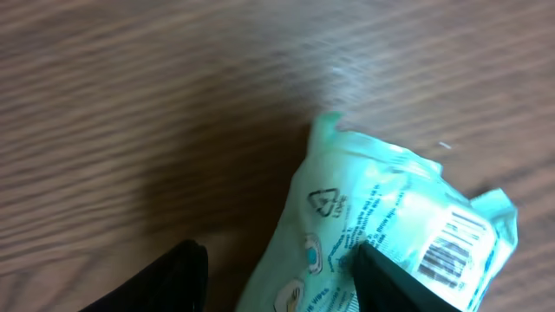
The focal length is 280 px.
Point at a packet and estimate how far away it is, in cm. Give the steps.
Location: (381, 216)
Edge pixels: (284, 211), (484, 294)
Size in pixels = sqrt((484 - 284)^2 + (294 - 211)^2) = 217 px
True size: about 7.1 cm
Depth = focal length * true size / size in pixels = 280 * 7.1 / 217 = 9.2 cm
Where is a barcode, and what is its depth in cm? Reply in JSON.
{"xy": [442, 255], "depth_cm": 8.8}
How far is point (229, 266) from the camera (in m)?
0.117
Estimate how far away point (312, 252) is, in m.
0.087
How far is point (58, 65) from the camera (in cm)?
10.9
